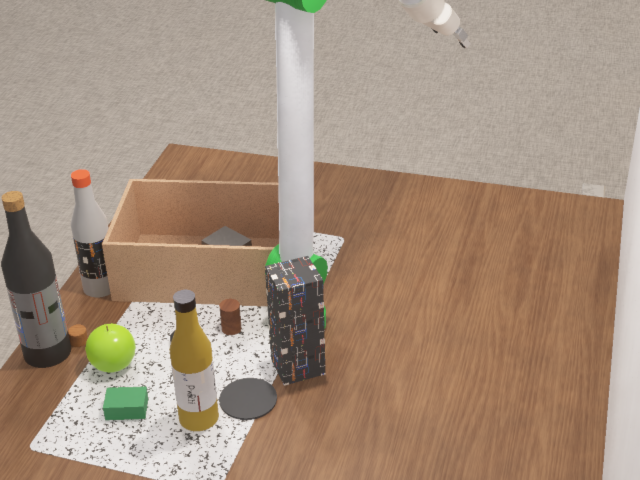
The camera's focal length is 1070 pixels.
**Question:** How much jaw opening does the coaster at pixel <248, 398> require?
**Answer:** 9 centimetres

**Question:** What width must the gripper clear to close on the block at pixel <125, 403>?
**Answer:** 7 centimetres

